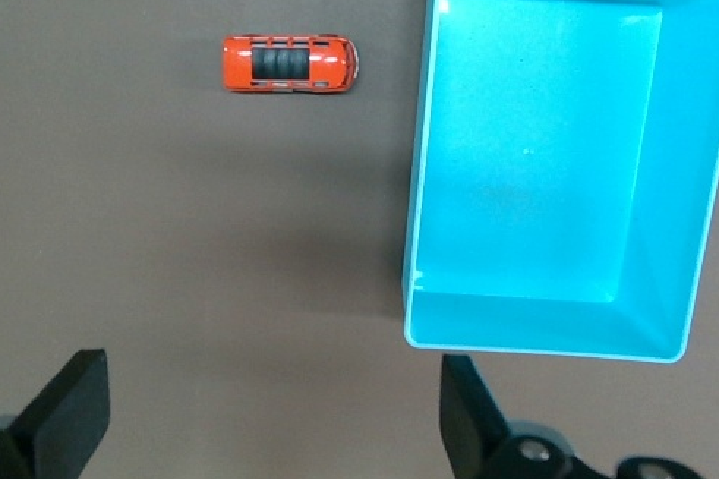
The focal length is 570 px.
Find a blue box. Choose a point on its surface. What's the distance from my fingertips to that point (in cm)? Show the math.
Where the fingertips would meet: at (279, 368), depth ≈ 16.4 cm
Blue box: at (579, 85), depth ≈ 53.8 cm
Ahead = object depth − fingertip depth = 53.8 − 16.4 = 37.4 cm
Right of the fingertips ≈ 26.1 cm
Down from the fingertips ≈ -13.2 cm
Straight-line distance = √(ahead² + right² + down²) = √(37.4² + 26.1² + (-13.2)²) = 47.5 cm
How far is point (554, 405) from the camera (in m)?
0.60
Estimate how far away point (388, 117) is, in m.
0.55
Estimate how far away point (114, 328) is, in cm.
59.7
